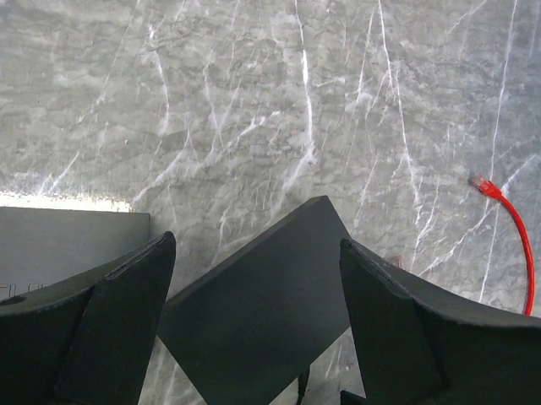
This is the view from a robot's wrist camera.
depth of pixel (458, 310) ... 7.2 centimetres
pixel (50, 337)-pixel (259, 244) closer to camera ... Pixel (50, 337)
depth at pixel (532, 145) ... 41.7 centimetres
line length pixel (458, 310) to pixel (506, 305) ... 39.0 centimetres
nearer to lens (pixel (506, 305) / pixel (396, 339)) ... Pixel (396, 339)
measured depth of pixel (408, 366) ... 7.7 centimetres
